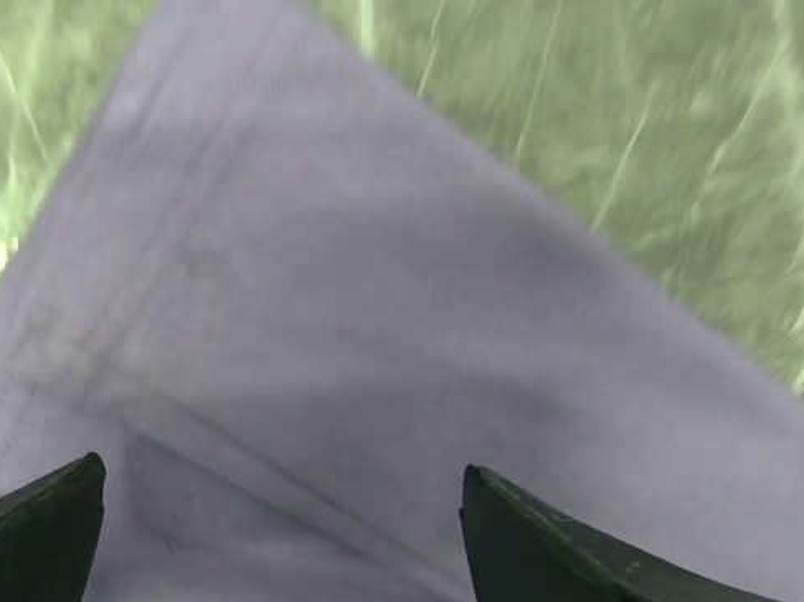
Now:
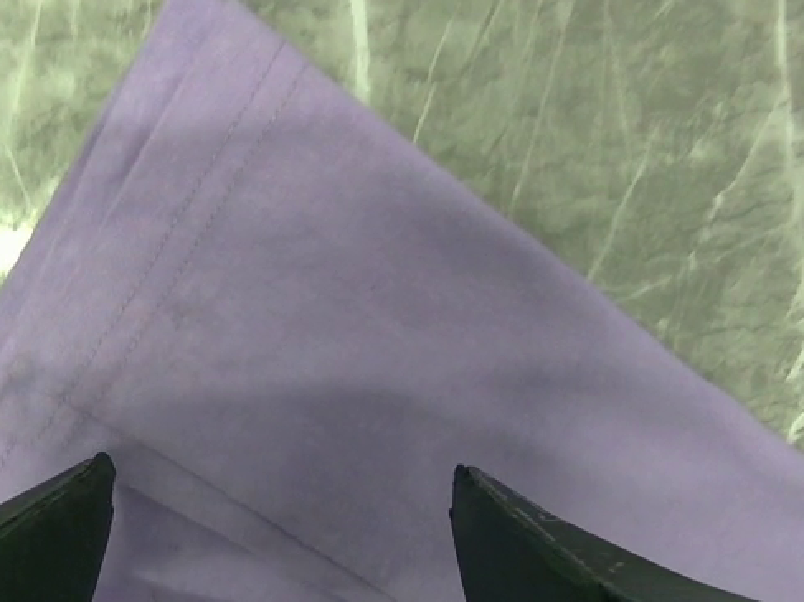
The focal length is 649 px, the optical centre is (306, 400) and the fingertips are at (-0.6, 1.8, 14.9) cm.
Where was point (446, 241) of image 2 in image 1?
[451, 195]
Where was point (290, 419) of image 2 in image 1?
[302, 368]
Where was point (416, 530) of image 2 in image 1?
[426, 479]
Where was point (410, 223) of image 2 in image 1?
[415, 176]
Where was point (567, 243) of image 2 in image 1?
[570, 195]
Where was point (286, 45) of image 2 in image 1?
[292, 4]
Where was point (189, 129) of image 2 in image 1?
[199, 85]
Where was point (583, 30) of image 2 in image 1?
out of view
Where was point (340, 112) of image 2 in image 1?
[345, 70]
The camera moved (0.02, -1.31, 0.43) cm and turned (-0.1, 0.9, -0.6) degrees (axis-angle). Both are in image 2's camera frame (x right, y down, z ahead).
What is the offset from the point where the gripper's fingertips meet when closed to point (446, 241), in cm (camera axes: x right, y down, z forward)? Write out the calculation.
In image 1: (451, 195)
Lens distortion: small
Without the rotation = (451, 195) rotated by (0.1, -0.9, 0.6) degrees = (443, 196)
Disparity in y = 196 - 241 = -45 px
Pixels from centre = 196 - 400 = -204 px
Depth = (focal length × move down - pixels from centre × move ahead) / disparity = (649 × (-1.31) - (-204) × 0.43) / (-45) = (-850.19 - (-87.72)) / (-45) = -762.47 / (-45) = 16.9 cm
Right of the camera = (x - centre x) × depth / focal length = (446 - 306) × 16.9 / 649 = 3.6 cm
Down from the camera = (y - centre y) × depth / focal length = (241 - 400) × 16.9 / 649 = -4.1 cm
Offset = (right, down, depth) - fingertips = (3.6, -4.1, 16.9) - (-0.6, 1.8, 14.9) = (4.2, -5.9, 2.0) cm
If I closed now, would that point be between the fingertips? no
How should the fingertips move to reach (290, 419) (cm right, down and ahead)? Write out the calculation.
In image 1: (302, 368)
Lens distortion: small
Without the rotation = (302, 368) rotated by (0.1, -0.9, 0.6) degrees = (292, 367)
Disparity in y = 367 - 419 = -52 px
Pixels from centre = 367 - 400 = -33 px
Depth = (focal length × move down - pixels from centre × move ahead) / disparity = (649 × (-1.31) - (-33) × 0.43) / (-52) = (-850.19 - (-14.19)) / (-52) = -836 / (-52) = 16.1 cm
Right of the camera = (x - centre x) × depth / focal length = (290 - 306) × 16.1 / 649 = -0.4 cm
Down from the camera = (y - centre y) × depth / focal length = (419 - 400) × 16.1 / 649 = 0.5 cm
Offset = (right, down, depth) - fingertips = (-0.4, 0.5, 16.1) - (-0.6, 1.8, 14.9) = (0.2, -1.3, 1.2) cm
If I closed now, would that point be between the fingertips? no
